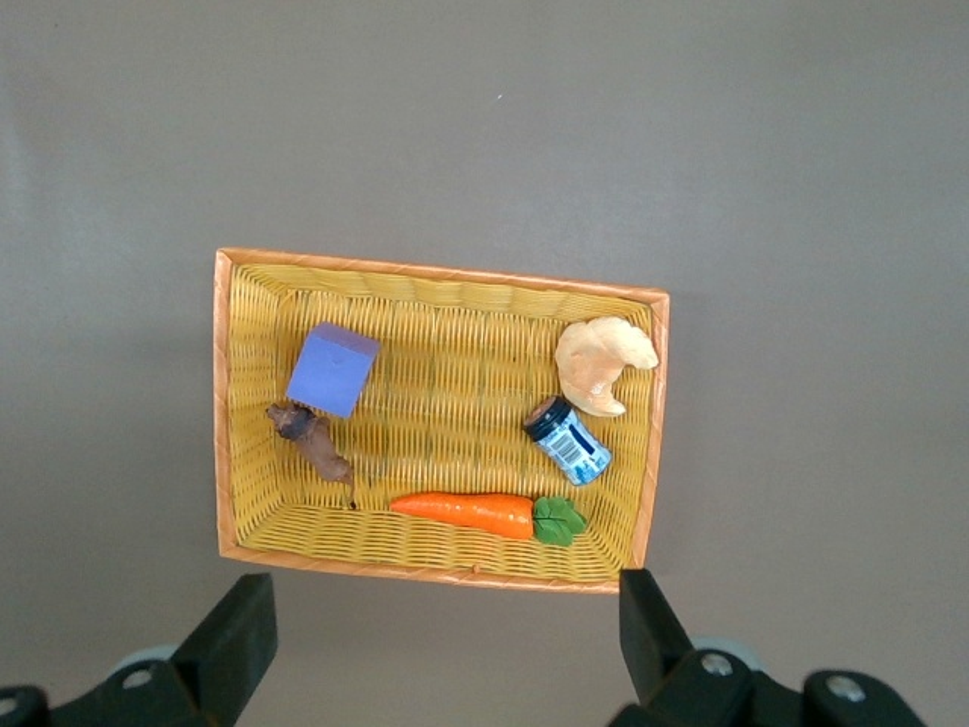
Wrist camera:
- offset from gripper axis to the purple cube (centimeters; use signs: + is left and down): 12, -2
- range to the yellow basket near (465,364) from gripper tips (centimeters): 41
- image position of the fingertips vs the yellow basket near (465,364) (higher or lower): lower
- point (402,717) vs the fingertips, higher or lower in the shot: lower
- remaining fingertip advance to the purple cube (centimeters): 35
